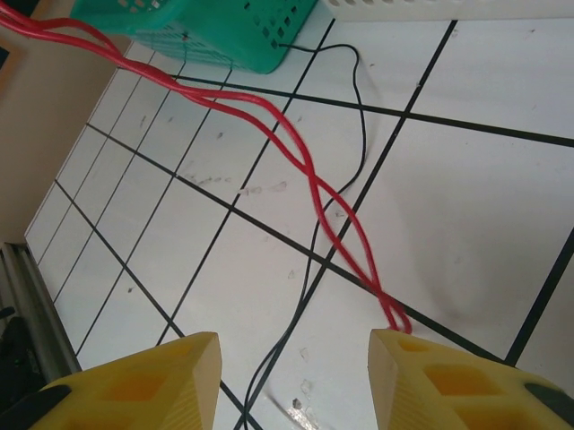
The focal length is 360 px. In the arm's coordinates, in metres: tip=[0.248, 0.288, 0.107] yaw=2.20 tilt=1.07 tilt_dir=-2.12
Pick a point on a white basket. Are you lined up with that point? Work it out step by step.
White basket: pixel (352, 12)
Where the gripper would land, going straight down: (413, 370)
Offset right in the image ≈ 0.005 m (measured in the arm's xy plane; from this camera angle, the point appears left of the landing spot)
Offset up in the image ≈ 0.234 m
Image right, in the arm's axes = (cos(yaw), sin(yaw)) = (cos(2.20), sin(2.20)) = (-0.589, 0.808)
Image up, in the arm's axes = (-sin(yaw), cos(yaw)) = (-0.808, -0.589)
Move = offset right * image right + offset up * image up = 0.005 * (-0.589, 0.808) + 0.234 * (-0.808, -0.589) = (-0.192, -0.134) m
Goal = tip + move = (0.248, 0.288) + (-0.192, -0.134) = (0.056, 0.154) m
Distance to move = sqrt((-0.192)^2 + (-0.134)^2) = 0.234 m
Lined up (within 0.02 m)? 0.234 >= 0.02, so no
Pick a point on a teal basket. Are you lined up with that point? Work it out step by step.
Teal basket: pixel (234, 33)
Where the gripper would land, going straight down: (413, 370)
Offset right in the image ≈ -0.065 m
Offset up in the image ≈ 0.219 m
Image right, in the arm's axes = (cos(yaw), sin(yaw)) = (cos(2.20), sin(2.20)) = (-0.589, 0.808)
Image up, in the arm's axes = (-sin(yaw), cos(yaw)) = (-0.808, -0.589)
Move = offset right * image right + offset up * image up = -0.065 * (-0.589, 0.808) + 0.219 * (-0.808, -0.589) = (-0.139, -0.182) m
Goal = tip + move = (0.248, 0.288) + (-0.139, -0.182) = (0.109, 0.106) m
Distance to move = sqrt((-0.139)^2 + (-0.182)^2) = 0.229 m
Lined up (within 0.02 m)? 0.229 >= 0.02, so no
